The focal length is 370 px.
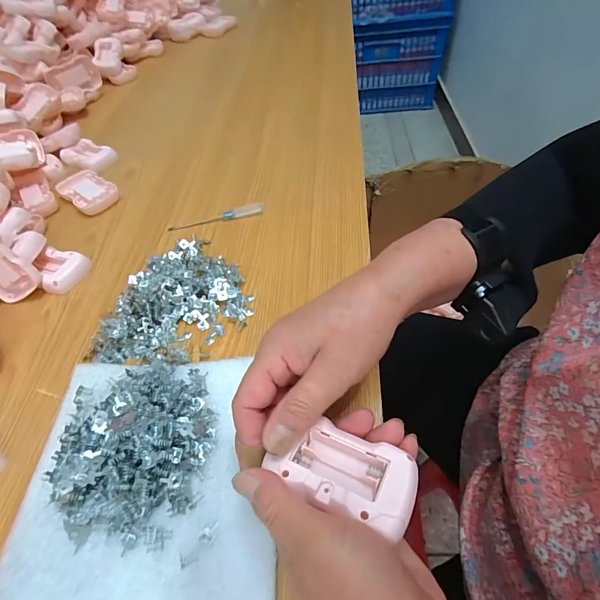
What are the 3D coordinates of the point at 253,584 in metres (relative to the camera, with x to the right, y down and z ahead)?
(-0.029, 0.178, 0.233)

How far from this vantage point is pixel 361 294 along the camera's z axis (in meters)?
0.231

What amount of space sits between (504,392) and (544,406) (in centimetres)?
5.2

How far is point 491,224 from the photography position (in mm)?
279

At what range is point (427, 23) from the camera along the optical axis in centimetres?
162.1

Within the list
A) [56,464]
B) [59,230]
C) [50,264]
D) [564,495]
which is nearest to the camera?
[564,495]

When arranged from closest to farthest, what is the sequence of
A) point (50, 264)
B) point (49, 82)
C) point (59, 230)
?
1. point (50, 264)
2. point (59, 230)
3. point (49, 82)

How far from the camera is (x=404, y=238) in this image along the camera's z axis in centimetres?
26.2

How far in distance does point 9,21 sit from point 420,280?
0.921m

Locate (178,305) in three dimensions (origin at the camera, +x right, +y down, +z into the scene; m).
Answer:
(-0.121, 0.005, 0.369)

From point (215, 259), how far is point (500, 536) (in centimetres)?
35.4

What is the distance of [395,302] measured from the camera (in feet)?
0.764

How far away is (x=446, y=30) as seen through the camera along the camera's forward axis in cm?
166.0

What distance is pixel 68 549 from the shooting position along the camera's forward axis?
9.93 inches

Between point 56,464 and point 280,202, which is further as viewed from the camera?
point 280,202

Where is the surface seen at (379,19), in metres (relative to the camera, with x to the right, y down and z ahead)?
(0.343, -1.203, 1.598)

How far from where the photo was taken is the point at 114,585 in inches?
9.41

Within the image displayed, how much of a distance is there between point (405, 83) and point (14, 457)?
216.6 centimetres

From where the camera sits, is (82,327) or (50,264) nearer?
(82,327)

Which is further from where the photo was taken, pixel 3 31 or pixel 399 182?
pixel 399 182

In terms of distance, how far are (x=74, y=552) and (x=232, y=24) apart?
106.3cm

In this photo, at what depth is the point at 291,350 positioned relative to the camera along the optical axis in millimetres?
225

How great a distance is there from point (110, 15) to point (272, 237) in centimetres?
75.0
